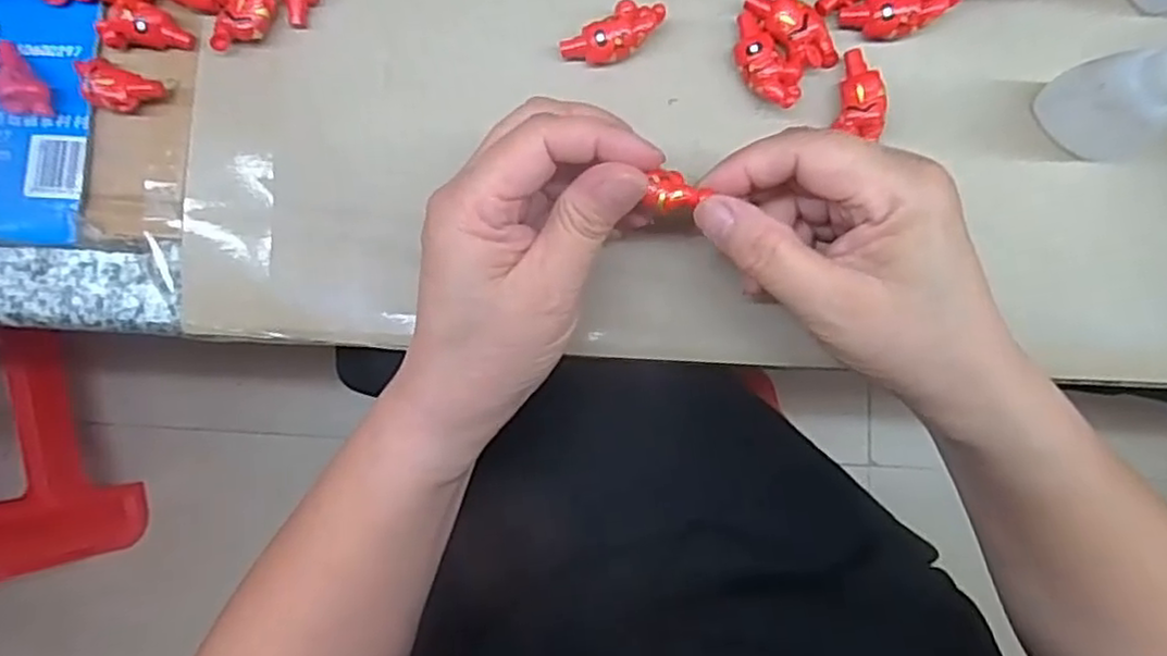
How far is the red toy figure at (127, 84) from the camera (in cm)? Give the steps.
Edge pixels: (75, 64), (166, 100)
True size ≈ 4.0 cm
Size in pixels = √((166 − 75)² + (100 − 64)²) = 98 px
Focal length ≈ 730 px
Distance = focal length × true size ÷ size in pixels = 730 × 4.0 ÷ 98 = 29.8 cm
